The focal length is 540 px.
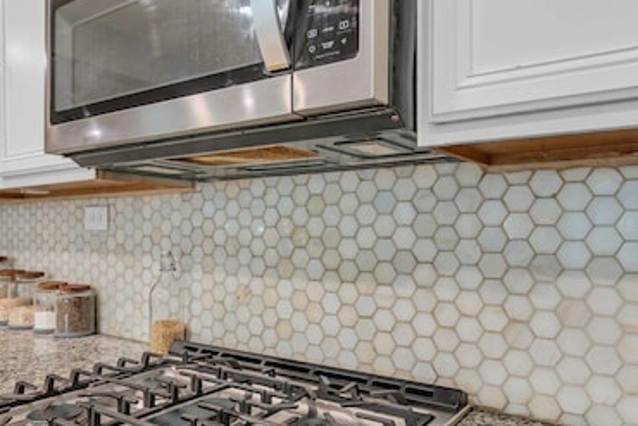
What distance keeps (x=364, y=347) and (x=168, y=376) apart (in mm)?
440

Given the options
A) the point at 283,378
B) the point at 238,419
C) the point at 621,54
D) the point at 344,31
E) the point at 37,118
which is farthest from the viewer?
the point at 37,118

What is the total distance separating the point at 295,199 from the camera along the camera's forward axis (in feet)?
4.09

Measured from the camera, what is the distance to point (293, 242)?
124 centimetres

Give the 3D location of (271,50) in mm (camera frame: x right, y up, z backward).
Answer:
(-69, 232, -784)

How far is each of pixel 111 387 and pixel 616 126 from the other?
1.02m

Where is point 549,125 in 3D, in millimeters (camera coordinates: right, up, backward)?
(285, 108, -676)

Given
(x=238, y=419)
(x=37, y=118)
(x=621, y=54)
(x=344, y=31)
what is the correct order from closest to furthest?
(x=621, y=54) → (x=344, y=31) → (x=238, y=419) → (x=37, y=118)

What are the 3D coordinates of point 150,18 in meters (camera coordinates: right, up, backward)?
(-0.30, 0.35, -0.98)

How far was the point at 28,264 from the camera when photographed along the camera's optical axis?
1974 millimetres

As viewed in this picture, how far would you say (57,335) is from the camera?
1614 millimetres

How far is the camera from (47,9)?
1.18m

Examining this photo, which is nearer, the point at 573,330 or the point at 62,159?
the point at 573,330

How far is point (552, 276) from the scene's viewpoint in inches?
36.6

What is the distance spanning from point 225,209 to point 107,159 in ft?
1.13

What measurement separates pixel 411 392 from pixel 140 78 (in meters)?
0.78

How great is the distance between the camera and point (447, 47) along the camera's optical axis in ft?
2.41

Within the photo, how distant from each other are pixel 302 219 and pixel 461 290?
399mm

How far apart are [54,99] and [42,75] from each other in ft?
0.69

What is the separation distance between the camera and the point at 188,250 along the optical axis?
4.75ft

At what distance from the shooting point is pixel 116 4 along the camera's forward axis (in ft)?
3.39

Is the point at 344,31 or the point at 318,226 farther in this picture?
the point at 318,226

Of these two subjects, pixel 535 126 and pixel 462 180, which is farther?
pixel 462 180
